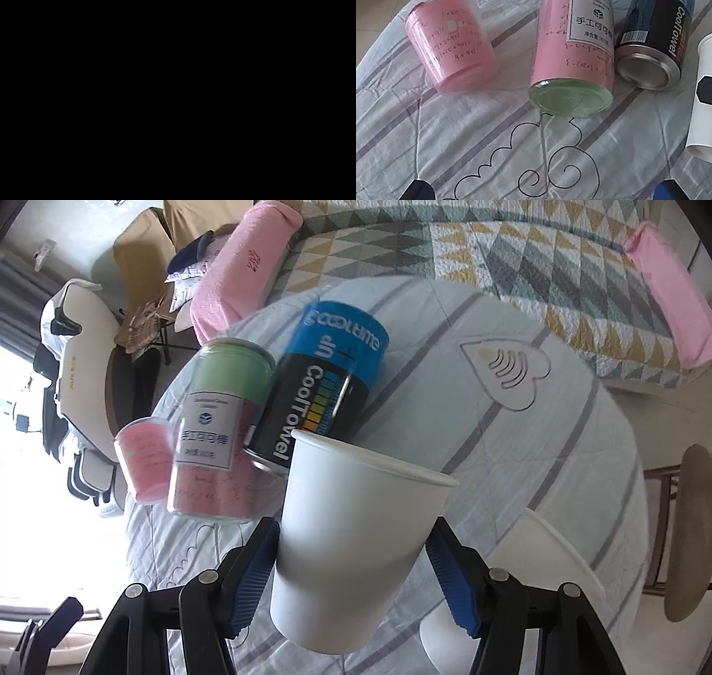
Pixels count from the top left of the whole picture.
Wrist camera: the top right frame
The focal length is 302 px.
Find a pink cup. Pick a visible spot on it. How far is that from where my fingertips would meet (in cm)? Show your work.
Where the fingertips would meet: at (540, 178), depth ≈ 13.1 cm
Pink cup: at (454, 45), depth ≈ 22.5 cm
Forward = object depth − fingertip depth = 22.5 − 13.1 = 9.4 cm
Right of the fingertips ≈ -6.8 cm
Down from the fingertips ≈ -7.7 cm
Straight-line distance = √(forward² + right² + down²) = √(9.4² + (-6.8)² + (-7.7)²) = 13.9 cm
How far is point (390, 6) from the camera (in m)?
1.196
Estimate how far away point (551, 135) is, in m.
0.257
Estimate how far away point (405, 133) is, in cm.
24.7
